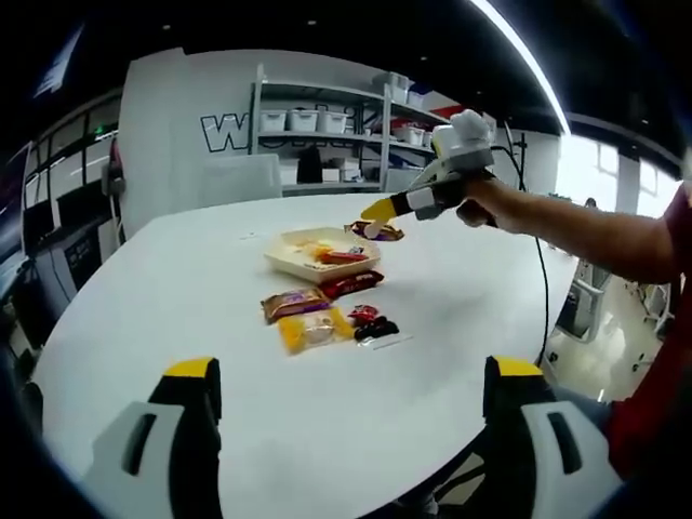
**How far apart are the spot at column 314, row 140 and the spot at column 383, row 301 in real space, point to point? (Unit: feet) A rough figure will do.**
9 feet.

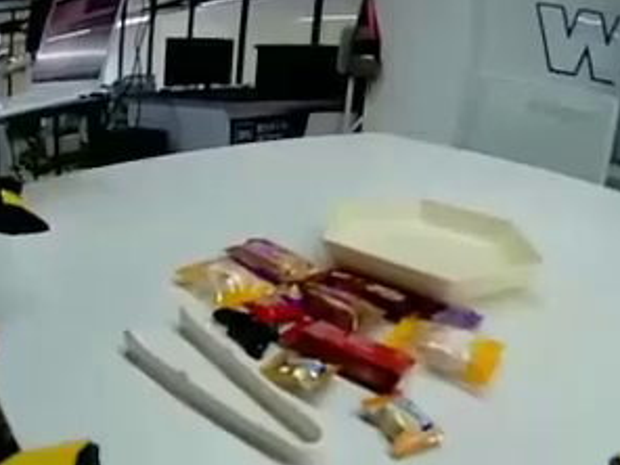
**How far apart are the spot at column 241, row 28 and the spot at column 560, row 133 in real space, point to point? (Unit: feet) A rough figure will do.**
13 feet.

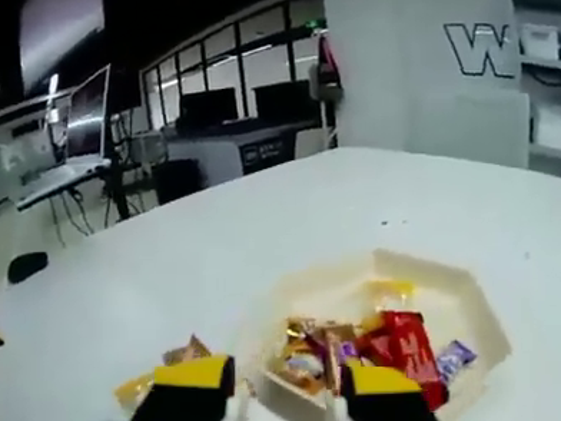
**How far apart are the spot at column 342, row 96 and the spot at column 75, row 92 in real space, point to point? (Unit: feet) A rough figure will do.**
7 feet.

